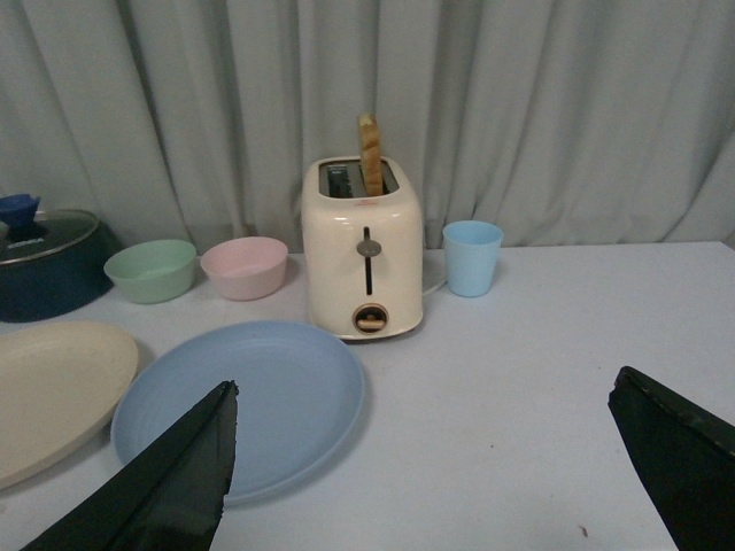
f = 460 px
Looking at this photo, would you say the spot at [565, 98] is nearer to the camera than the spot at [696, 383]?
No.
Can you tell if the spot at [655, 311] is more than 60 inches away from the camera?
No.
How much farther away does the spot at [405, 471] sit than the spot at [120, 493] in inches?
The gap is 12.5 inches.
What distance separates the spot at [307, 382] from the camera in inches?
18.7 inches, roughly.
the depth at the spot at [165, 55] in inches?
I'd estimate 22.0 inches.
need distance the spot at [696, 383] to the spot at [405, 471]
(in inches)
Close to 12.8 inches.
Give me the direct distance from the spot at [565, 98] to the spot at [655, 311]. (in inches)
Somewhere around 11.7 inches.
